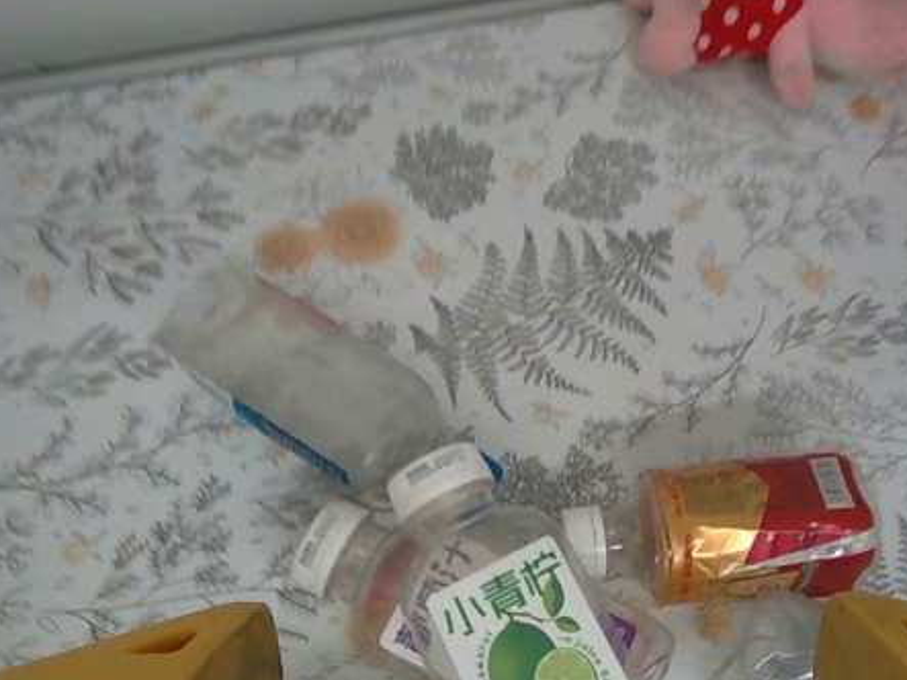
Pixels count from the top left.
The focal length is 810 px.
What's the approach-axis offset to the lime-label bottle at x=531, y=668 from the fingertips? 13.5 centimeters
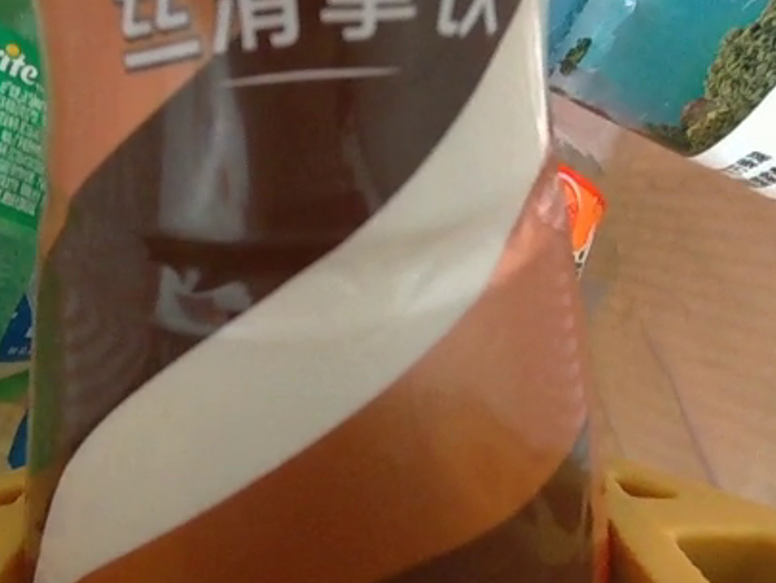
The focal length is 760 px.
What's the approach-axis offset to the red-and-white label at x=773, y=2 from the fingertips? 2.7 centimeters
